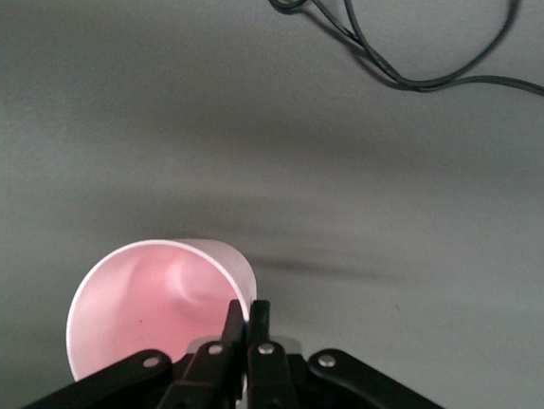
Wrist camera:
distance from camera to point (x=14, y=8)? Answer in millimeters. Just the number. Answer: 266
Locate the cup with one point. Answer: (x=150, y=310)
